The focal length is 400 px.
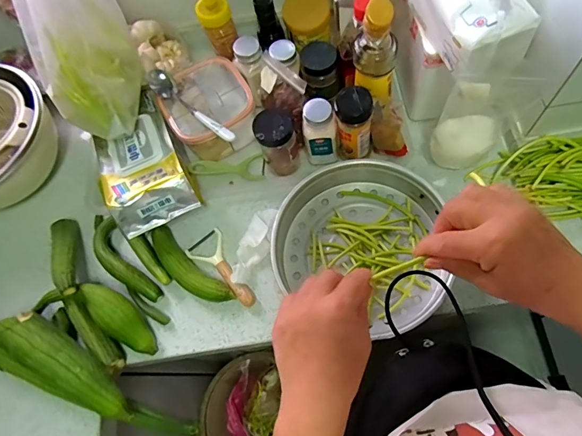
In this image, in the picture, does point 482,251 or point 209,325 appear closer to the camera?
point 482,251

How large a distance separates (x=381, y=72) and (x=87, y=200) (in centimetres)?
51.2

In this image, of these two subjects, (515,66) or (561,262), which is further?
(515,66)

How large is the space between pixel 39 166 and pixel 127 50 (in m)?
0.263

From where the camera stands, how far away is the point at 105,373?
21.77 inches

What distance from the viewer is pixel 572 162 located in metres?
0.570

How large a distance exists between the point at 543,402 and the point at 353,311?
0.692 feet

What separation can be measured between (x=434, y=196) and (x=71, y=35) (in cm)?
53.6

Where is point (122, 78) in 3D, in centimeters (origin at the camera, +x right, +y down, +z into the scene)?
(-24.1, -20.1, 60.5)

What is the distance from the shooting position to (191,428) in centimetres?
57.1

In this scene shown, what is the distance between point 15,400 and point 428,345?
0.571 m

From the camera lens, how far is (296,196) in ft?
1.968

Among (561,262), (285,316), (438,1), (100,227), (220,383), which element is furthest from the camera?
(220,383)

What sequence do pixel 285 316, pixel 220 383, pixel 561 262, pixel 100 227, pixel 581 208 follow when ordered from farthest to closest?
pixel 220 383 > pixel 100 227 > pixel 581 208 > pixel 285 316 > pixel 561 262

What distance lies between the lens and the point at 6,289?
671mm

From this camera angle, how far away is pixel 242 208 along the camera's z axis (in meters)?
0.669

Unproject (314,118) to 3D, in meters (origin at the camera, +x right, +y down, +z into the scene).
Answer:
(0.035, -0.144, 0.577)

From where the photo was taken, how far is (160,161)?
60.6 cm

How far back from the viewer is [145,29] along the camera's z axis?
72.7 cm

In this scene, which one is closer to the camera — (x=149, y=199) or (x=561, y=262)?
(x=561, y=262)

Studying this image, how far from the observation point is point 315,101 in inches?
23.28

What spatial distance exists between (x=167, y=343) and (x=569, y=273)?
0.521m

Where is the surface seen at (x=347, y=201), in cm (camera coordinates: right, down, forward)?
(9.2, -2.7, 64.6)
